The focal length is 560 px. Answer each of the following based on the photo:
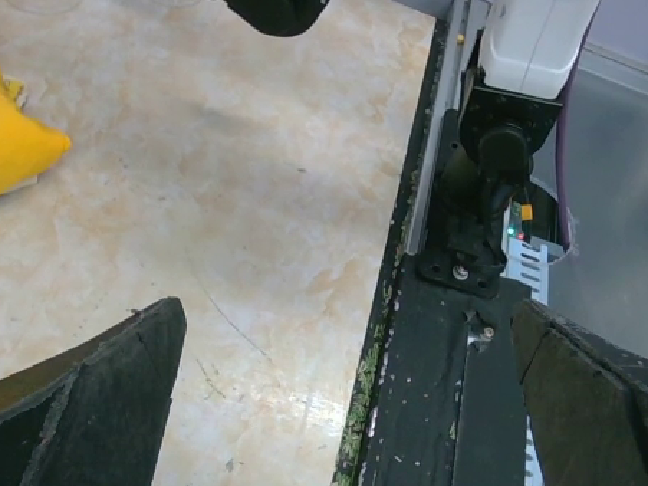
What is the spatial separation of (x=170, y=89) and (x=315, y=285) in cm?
21.9

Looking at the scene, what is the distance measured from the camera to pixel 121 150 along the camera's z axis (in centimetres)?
44.9

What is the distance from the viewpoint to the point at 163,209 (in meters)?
0.430

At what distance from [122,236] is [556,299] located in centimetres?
35.1

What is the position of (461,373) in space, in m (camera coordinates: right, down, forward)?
(0.102, 0.096, 0.412)

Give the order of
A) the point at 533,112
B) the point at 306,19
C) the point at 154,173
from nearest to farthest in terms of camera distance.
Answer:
the point at 306,19 → the point at 533,112 → the point at 154,173

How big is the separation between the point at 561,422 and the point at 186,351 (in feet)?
0.994

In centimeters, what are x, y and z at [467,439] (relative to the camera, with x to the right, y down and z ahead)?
(10.0, 13.7, 38.6)

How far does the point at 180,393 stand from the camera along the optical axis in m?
0.364

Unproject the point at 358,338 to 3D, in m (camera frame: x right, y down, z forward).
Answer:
(0.026, 0.070, 0.413)

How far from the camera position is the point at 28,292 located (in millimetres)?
375

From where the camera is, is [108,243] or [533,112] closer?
[533,112]

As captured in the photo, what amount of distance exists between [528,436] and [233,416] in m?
0.210

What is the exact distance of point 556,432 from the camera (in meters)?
0.115

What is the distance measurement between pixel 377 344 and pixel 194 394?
0.135 meters

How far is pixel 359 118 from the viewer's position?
1.734 ft

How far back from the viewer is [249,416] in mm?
366

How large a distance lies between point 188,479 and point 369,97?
14.75 inches

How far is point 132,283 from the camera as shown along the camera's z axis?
394mm

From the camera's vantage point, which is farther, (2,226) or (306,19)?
(2,226)

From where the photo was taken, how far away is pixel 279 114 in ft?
1.665

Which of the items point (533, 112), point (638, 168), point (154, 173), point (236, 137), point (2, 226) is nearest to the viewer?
point (533, 112)
